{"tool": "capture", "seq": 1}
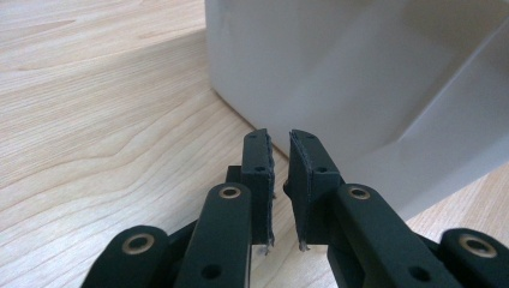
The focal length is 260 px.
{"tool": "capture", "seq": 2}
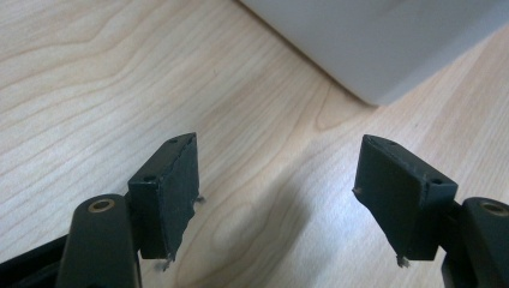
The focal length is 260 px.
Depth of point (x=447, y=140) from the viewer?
0.15 m.
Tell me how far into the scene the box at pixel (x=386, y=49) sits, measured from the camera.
0.12 m.
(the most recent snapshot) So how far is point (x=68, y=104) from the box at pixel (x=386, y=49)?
0.15 m.
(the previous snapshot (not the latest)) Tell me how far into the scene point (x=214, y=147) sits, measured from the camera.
0.17 m.
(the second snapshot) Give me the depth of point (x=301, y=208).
0.12 m.
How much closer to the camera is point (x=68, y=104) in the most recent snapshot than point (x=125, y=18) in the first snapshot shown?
0.13 m.
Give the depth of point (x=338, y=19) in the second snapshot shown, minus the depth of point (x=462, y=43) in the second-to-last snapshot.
0.05 m.
